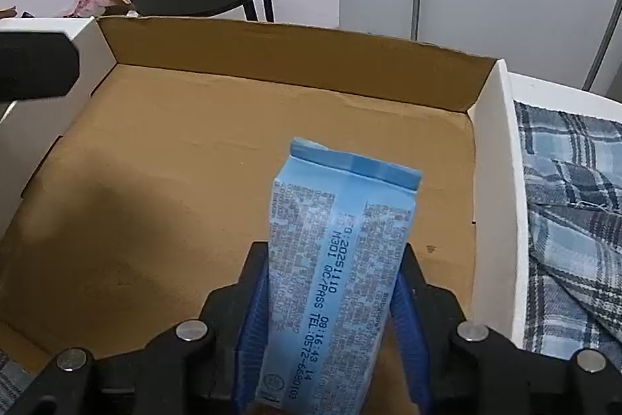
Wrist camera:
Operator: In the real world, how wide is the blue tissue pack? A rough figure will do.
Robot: 3 cm
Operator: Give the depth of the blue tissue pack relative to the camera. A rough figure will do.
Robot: The blue tissue pack sits about 11 cm away.
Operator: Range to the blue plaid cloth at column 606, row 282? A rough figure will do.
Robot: 14 cm.
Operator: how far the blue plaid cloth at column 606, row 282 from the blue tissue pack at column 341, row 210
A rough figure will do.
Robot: About 13 cm apart.
